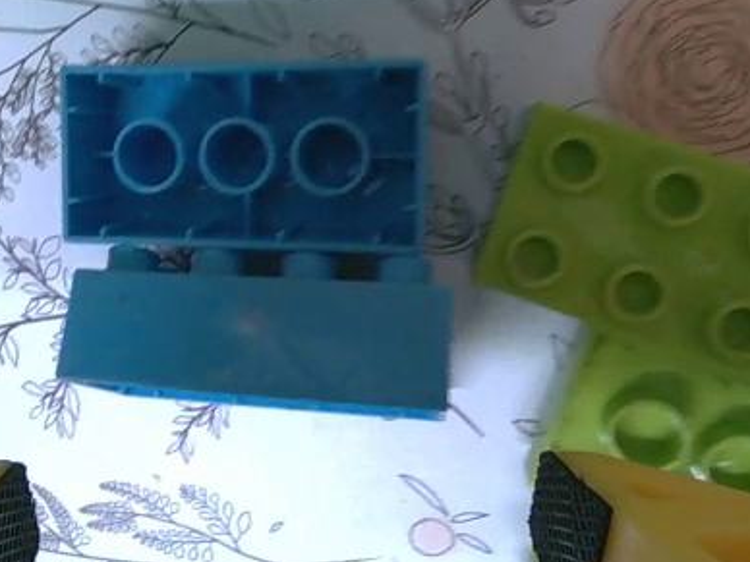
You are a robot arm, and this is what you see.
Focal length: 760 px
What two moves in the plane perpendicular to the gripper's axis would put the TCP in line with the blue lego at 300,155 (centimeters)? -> Right 0.4cm, then up 2.4cm.
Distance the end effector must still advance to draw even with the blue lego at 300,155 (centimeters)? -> 5.2cm.
